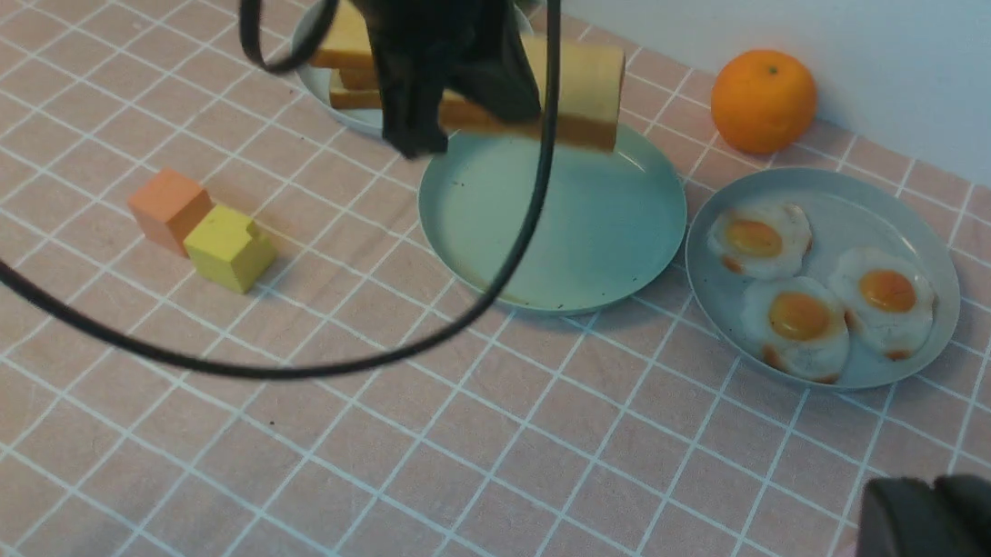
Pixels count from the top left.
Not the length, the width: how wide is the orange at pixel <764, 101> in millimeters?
78 millimetres
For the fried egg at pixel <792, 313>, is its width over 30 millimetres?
yep
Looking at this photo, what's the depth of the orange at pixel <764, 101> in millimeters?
609 millimetres
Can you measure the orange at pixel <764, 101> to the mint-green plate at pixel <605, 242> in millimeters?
160 millimetres
